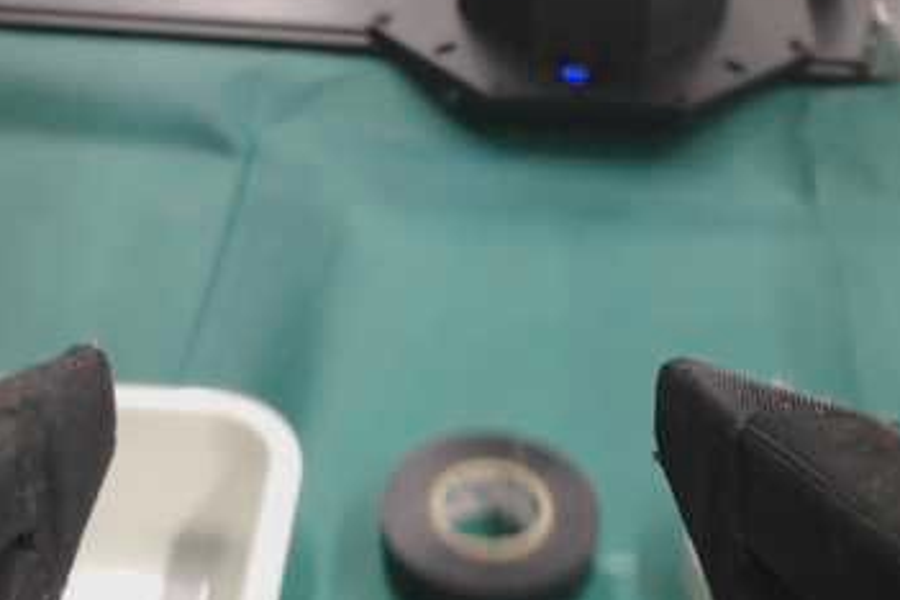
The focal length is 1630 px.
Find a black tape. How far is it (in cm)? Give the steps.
Location: (488, 514)
Endpoints: (383, 529), (596, 529)
Apparent size = 596 − 383 = 213 px
Real size ≈ 6.5 cm
Depth = focal length × real size ÷ apparent size = 1630 × 6.5 ÷ 213 = 49.7 cm
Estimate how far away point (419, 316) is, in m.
0.605
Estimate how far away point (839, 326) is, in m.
0.604
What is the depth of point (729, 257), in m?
0.639
